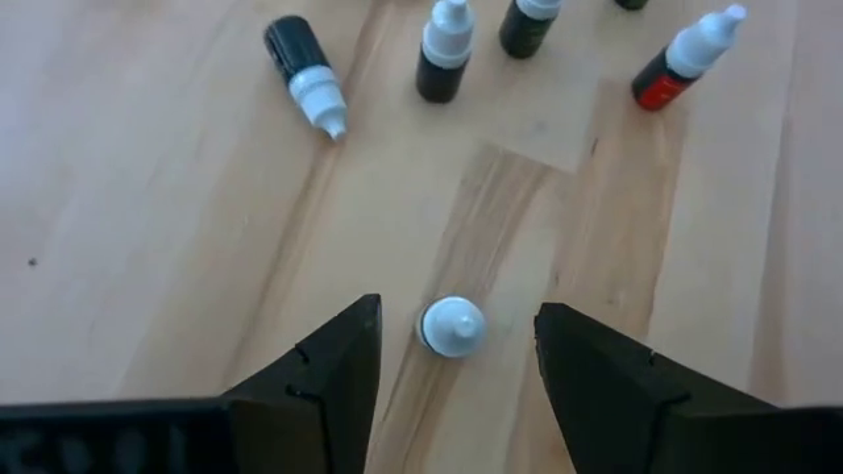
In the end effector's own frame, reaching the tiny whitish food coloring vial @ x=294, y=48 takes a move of 0.058 metres left, 0.069 metres up and 0.072 metres forward.
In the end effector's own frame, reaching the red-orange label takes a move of 0.086 metres right, 0.054 metres up and 0.086 metres forward.
